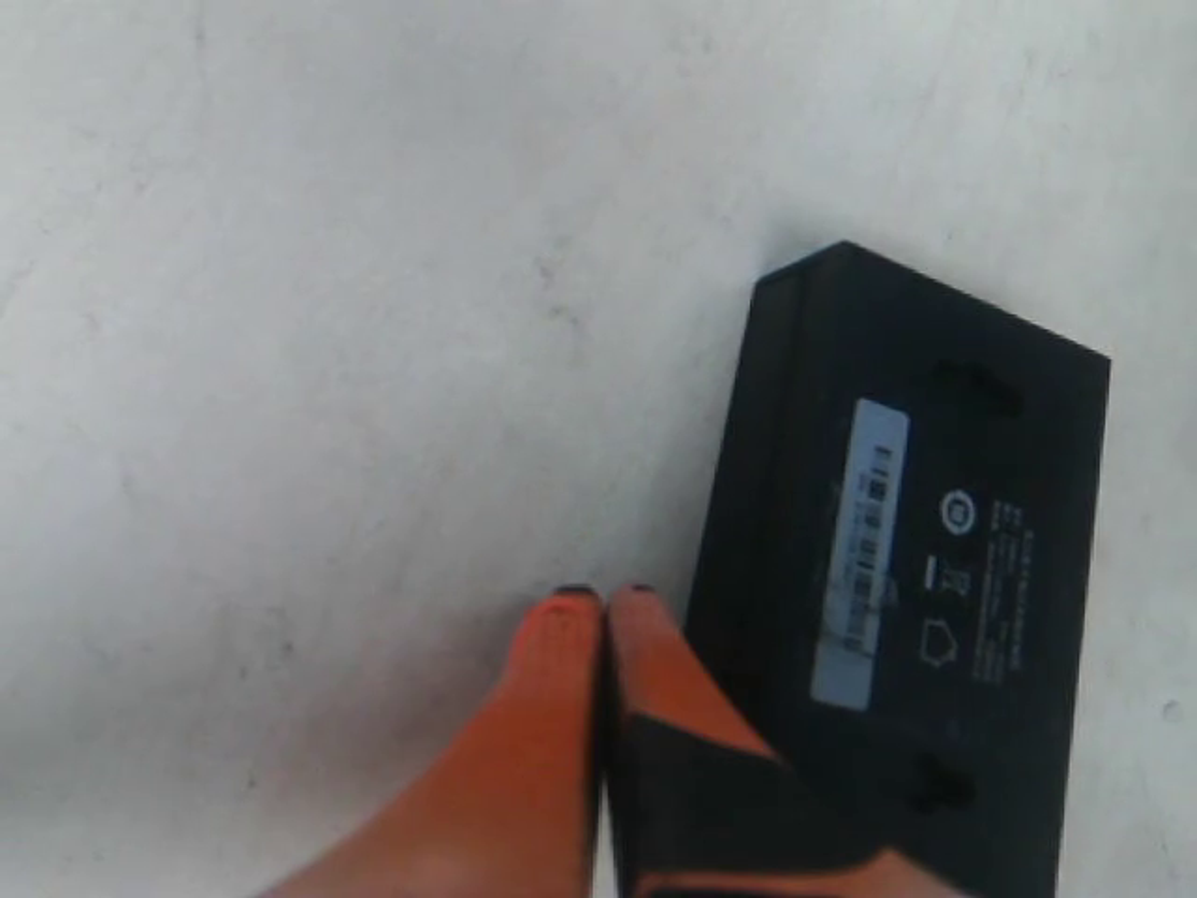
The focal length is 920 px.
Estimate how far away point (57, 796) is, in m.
0.104
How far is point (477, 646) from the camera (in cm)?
12.1
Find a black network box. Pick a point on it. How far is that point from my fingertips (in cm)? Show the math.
Where the fingertips would meet: at (608, 653), depth: about 12.0 cm
Black network box: at (887, 603), depth: about 12.1 cm
Ahead = object depth - fingertip depth = 12.1 - 12.0 = 0.1 cm
Right of the fingertips: about 3.6 cm
Down from the fingertips: about -0.6 cm
Distance = sqrt(ahead^2 + right^2 + down^2) = sqrt(0.1^2 + 3.6^2 + (-0.6)^2) = 3.7 cm
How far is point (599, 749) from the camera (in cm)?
10.1
